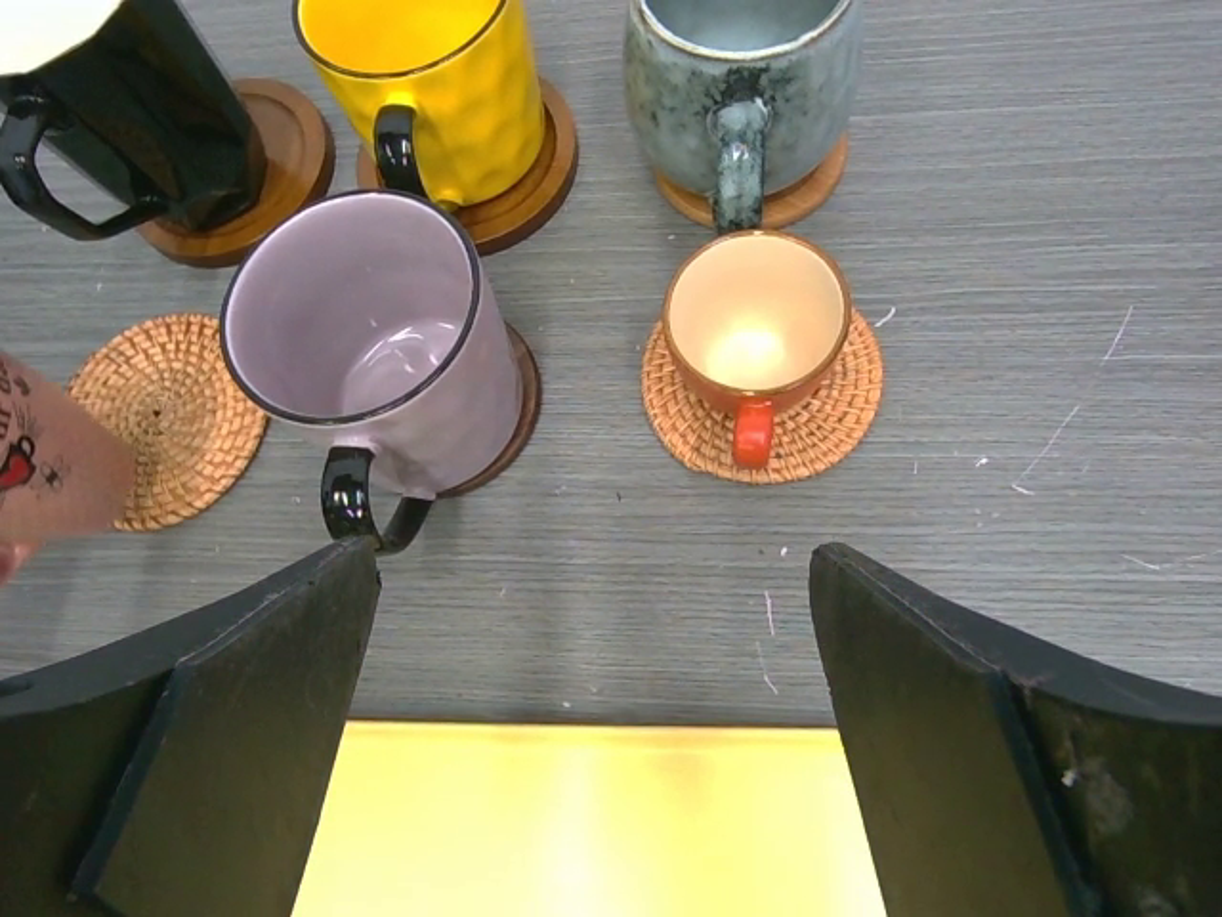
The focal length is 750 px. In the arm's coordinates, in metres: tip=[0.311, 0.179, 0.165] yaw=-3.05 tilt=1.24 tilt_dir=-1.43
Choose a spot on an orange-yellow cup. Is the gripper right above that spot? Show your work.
Orange-yellow cup: pixel (757, 314)
Where the gripper would land: (649, 650)
Offset right in the image ≈ 0.044 m
Offset up in the image ≈ 0.107 m
Image right, in the arm's axes = (cos(yaw), sin(yaw)) = (cos(-3.05), sin(-3.05)) = (-0.996, -0.091)
Image up, in the arm's axes = (-sin(yaw), cos(yaw)) = (0.091, -0.996)
Move = offset right * image right + offset up * image up = 0.044 * (-0.996, -0.091) + 0.107 * (0.091, -0.996) = (-0.034, -0.111) m
Goal = tip + move = (0.311, 0.179) + (-0.034, -0.111) = (0.277, 0.068) m
Length of the move = sqrt((-0.034)^2 + (-0.111)^2) = 0.116 m
Lined up (within 0.02 m)? 0.116 >= 0.02, so no
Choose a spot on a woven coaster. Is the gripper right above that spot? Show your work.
Woven coaster: pixel (159, 386)
Where the gripper would land: (649, 650)
Offset right in the image ≈ -0.227 m
Offset up in the image ≈ 0.121 m
Image right, in the arm's axes = (cos(yaw), sin(yaw)) = (cos(-3.05), sin(-3.05)) = (-0.996, -0.091)
Image up, in the arm's axes = (-sin(yaw), cos(yaw)) = (0.091, -0.996)
Move = offset right * image right + offset up * image up = -0.227 * (-0.996, -0.091) + 0.121 * (0.091, -0.996) = (0.237, -0.100) m
Goal = tip + move = (0.311, 0.179) + (0.237, -0.100) = (0.548, 0.079) m
Length of the move = sqrt(0.237^2 + (-0.100)^2) = 0.257 m
Lined up (within 0.02 m)? 0.257 >= 0.02, so no
